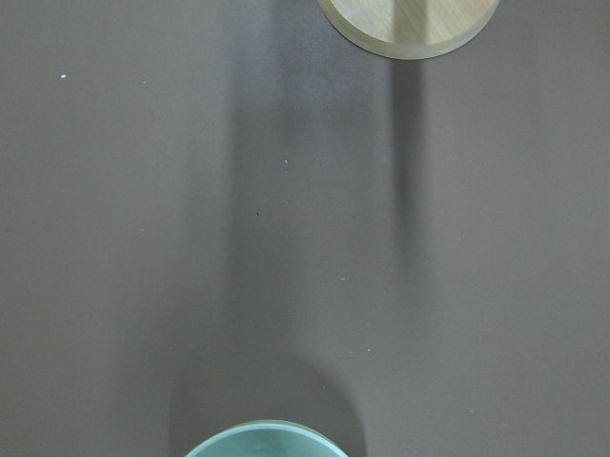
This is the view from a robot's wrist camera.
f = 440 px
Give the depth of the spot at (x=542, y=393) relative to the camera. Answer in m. approximately 0.314 meters
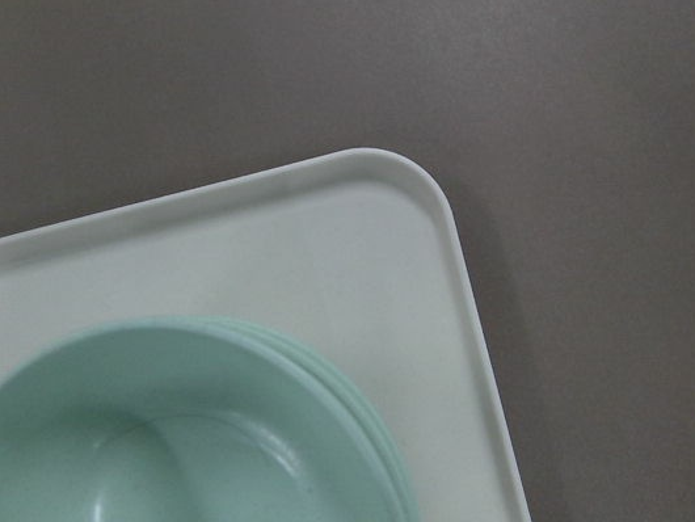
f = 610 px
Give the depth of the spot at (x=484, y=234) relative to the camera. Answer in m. approximately 0.237 meters
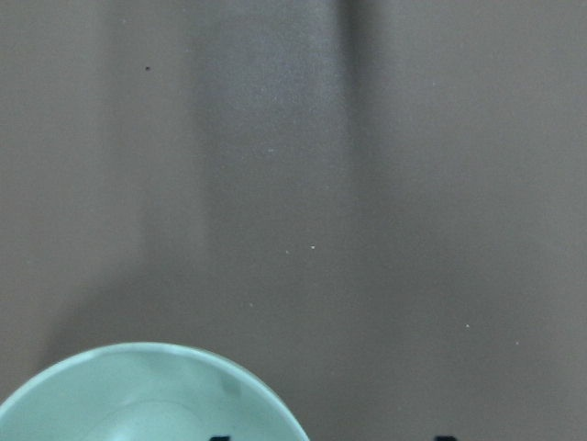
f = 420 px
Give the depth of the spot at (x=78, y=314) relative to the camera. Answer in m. approximately 0.207 meters
